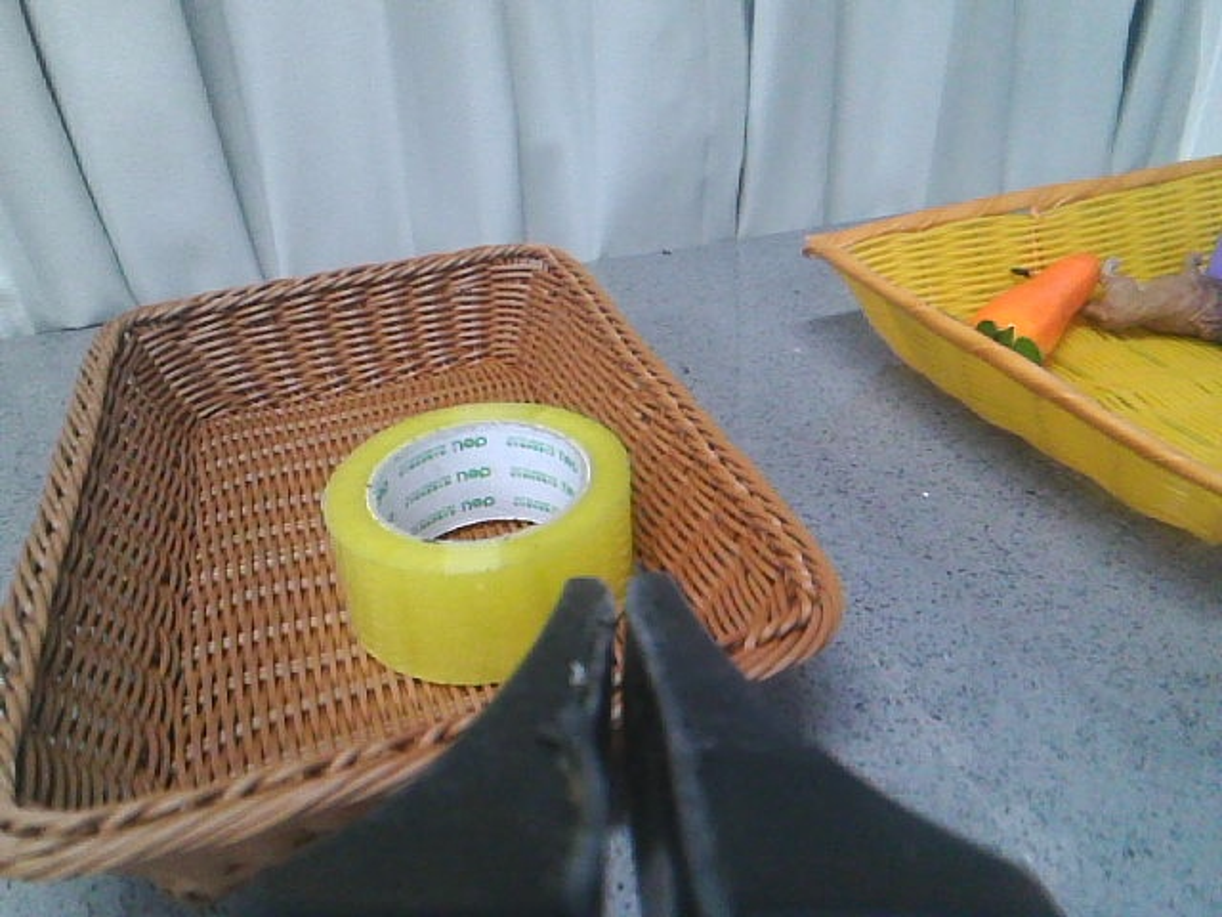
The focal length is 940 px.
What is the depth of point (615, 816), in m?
0.10
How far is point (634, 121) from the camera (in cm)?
63.8
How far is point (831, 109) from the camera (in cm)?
69.8
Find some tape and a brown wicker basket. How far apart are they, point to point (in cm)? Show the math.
Tape: pixel (447, 610), depth ≈ 30.8 cm
Brown wicker basket: pixel (201, 721), depth ≈ 31.8 cm
Gap in the image plane ≈ 9.2 cm
Depth gap = 31.8 − 30.8 = 1.0 cm
Straight-line distance = √(gap in the image plane² + depth gap²) = √(9.2² + 1.0²) = 9.3 cm
